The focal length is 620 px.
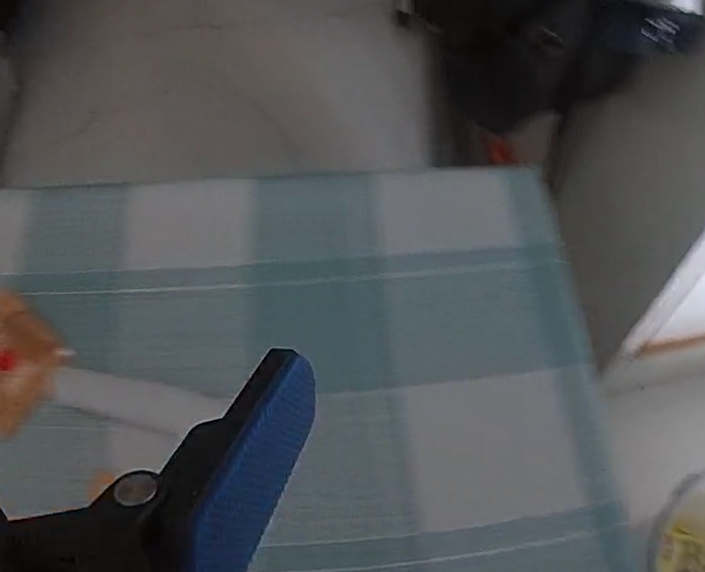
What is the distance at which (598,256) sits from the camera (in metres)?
0.637

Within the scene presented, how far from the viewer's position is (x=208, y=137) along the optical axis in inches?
38.47

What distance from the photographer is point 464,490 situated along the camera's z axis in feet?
0.899

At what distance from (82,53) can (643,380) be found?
113.2cm

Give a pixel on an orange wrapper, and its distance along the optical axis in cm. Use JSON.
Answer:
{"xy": [4, 369], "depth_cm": 30.5}

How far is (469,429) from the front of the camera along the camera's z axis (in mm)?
288

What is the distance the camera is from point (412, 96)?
3.312ft

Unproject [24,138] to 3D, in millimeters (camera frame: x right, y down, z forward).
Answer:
(-601, -231, 980)

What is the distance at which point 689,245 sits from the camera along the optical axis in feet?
1.471

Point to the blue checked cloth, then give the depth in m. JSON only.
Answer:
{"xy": [417, 283], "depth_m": 0.329}

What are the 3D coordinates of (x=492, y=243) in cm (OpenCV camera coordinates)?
(7.8, -2.4, 33.9)

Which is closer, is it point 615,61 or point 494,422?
point 494,422

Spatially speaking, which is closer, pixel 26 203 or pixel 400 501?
pixel 400 501

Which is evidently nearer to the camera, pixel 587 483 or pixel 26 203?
pixel 587 483

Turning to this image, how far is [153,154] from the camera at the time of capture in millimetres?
961

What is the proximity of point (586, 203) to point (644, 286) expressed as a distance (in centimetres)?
14.4

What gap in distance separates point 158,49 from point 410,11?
0.487 meters

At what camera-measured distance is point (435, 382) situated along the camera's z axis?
30.2cm
